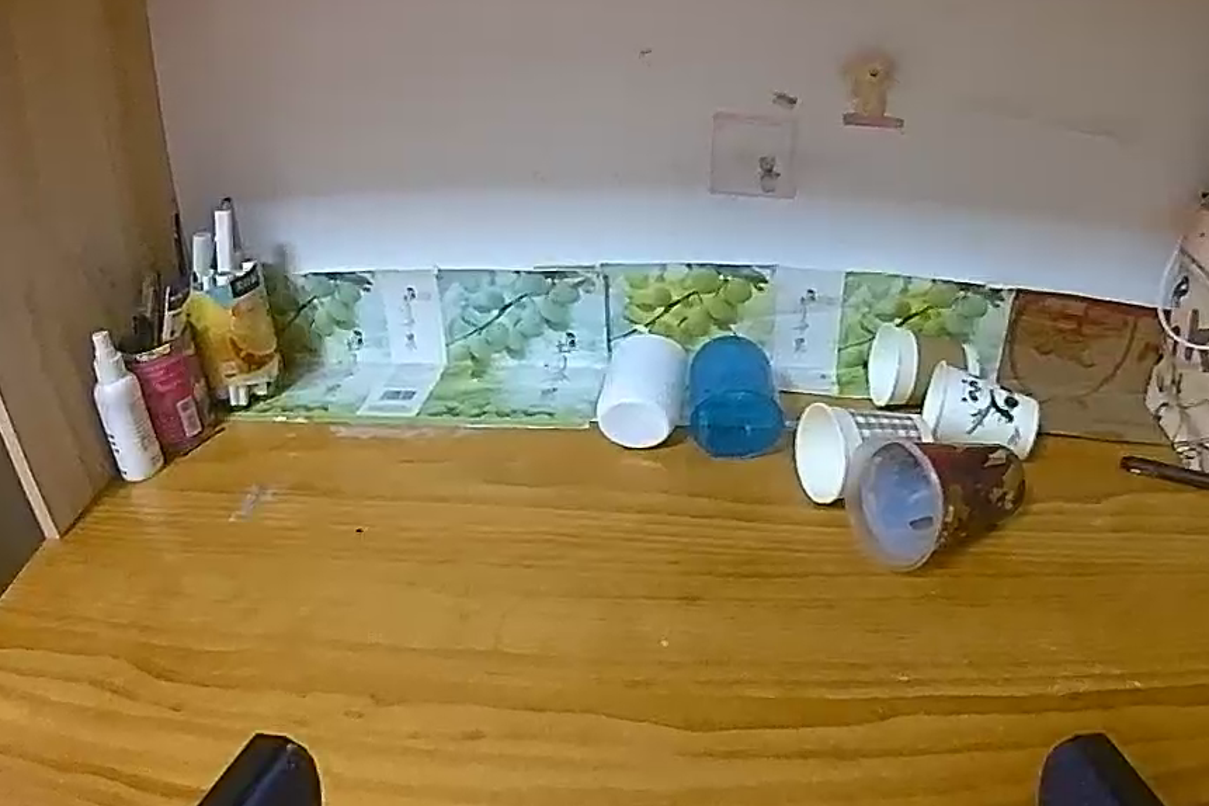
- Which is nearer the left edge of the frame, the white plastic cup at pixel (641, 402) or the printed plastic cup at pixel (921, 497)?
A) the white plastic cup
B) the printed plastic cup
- A
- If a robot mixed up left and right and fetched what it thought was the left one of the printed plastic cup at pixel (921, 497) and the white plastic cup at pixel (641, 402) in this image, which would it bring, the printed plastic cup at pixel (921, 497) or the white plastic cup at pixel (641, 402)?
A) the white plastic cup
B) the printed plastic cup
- B
